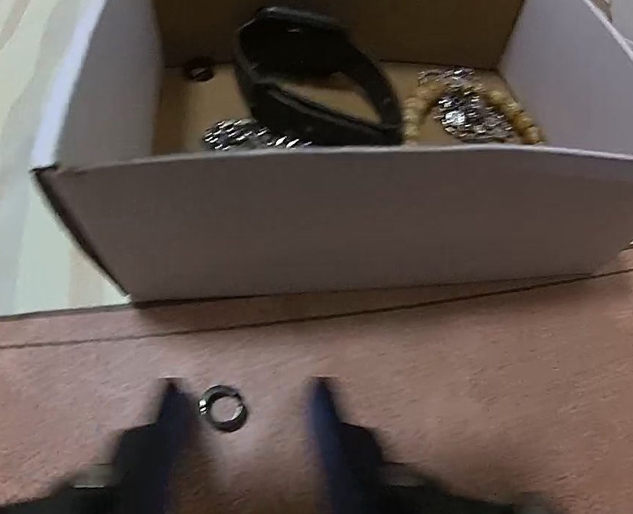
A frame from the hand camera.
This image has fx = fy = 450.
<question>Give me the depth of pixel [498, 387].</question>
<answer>Approx. 138 millimeters</answer>
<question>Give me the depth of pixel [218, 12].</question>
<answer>Approx. 167 millimeters</answer>
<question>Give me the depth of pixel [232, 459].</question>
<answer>Approx. 120 millimeters</answer>
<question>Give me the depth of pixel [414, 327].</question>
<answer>Approx. 145 millimeters</answer>
